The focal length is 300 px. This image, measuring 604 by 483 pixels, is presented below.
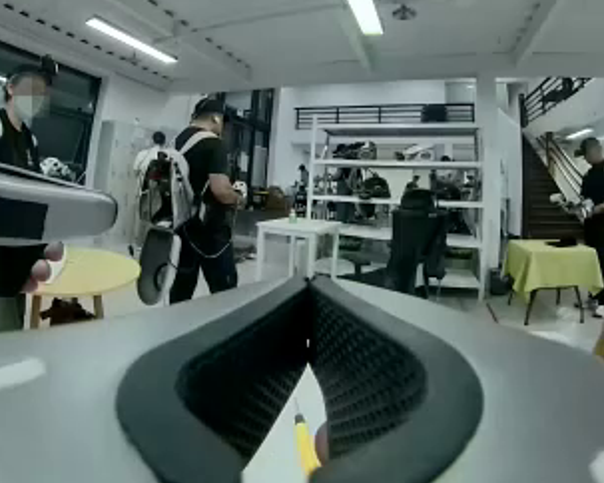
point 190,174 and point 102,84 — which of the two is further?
point 102,84

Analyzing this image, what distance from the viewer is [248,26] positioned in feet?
9.245

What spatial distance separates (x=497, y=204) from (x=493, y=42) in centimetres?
191.5

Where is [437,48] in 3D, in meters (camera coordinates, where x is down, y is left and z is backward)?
(-2.247, -1.697, -2.944)

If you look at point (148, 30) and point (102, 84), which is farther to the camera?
point (102, 84)

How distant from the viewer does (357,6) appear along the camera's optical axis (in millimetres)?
1767

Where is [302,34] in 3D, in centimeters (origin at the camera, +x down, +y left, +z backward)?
(-236.4, 1.7, -293.7)

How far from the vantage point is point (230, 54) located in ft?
11.947

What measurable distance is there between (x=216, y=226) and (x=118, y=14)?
3067mm

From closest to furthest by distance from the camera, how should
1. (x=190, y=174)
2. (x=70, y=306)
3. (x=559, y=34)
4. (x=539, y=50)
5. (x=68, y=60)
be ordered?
(x=70, y=306)
(x=190, y=174)
(x=559, y=34)
(x=539, y=50)
(x=68, y=60)

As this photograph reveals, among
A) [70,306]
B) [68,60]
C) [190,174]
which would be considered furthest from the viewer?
[68,60]

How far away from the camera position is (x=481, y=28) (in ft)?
7.695

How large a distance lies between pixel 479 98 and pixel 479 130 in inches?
18.94

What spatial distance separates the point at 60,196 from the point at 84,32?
4.893 metres

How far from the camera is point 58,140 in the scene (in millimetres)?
3922

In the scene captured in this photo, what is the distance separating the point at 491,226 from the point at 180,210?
3156 mm

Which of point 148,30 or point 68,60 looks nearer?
point 148,30

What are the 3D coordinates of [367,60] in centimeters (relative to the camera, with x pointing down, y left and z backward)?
(-211.7, -80.4, -310.0)

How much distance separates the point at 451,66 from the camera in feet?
10.190

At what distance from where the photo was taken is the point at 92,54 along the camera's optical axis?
3.623m

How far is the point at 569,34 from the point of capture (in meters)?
2.089

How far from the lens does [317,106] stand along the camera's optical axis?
17.270 feet

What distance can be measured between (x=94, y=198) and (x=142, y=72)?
5.674 metres
